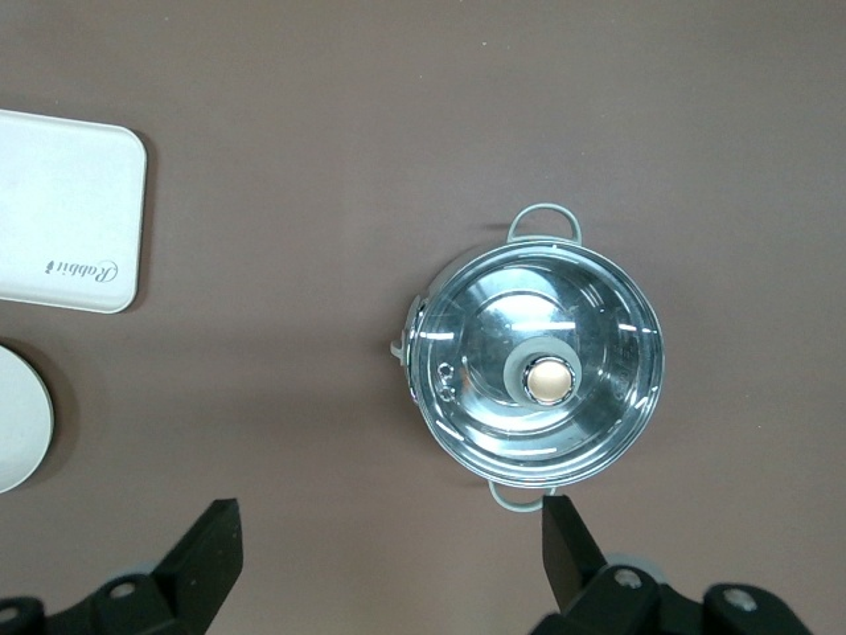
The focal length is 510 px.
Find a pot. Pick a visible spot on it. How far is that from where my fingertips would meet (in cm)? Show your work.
Where the fingertips would meet: at (392, 506), depth ≈ 16.4 cm
Pot: at (530, 349), depth ≈ 44.7 cm
Ahead = object depth − fingertip depth = 44.7 − 16.4 = 28.3 cm
Right of the fingertips ≈ 10.2 cm
Down from the fingertips ≈ -3.3 cm
Distance = √(ahead² + right² + down²) = √(28.3² + 10.2² + (-3.3)²) = 30.3 cm
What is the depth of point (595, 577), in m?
0.11
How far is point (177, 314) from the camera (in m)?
0.62
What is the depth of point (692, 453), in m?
0.62
